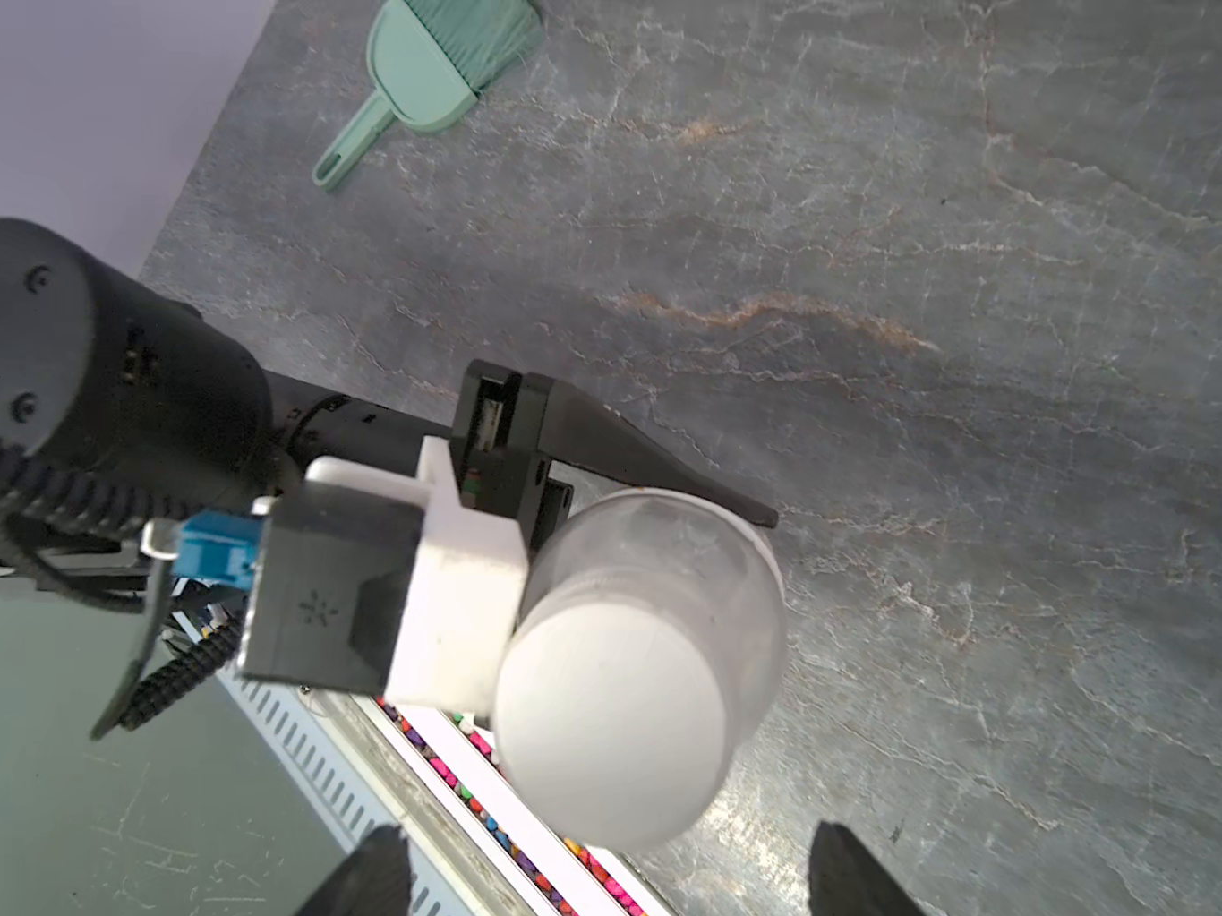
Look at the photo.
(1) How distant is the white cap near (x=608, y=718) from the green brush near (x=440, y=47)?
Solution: 49.4cm
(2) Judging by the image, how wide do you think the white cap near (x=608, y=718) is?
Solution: 3.7cm
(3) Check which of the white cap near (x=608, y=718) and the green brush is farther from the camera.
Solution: the green brush
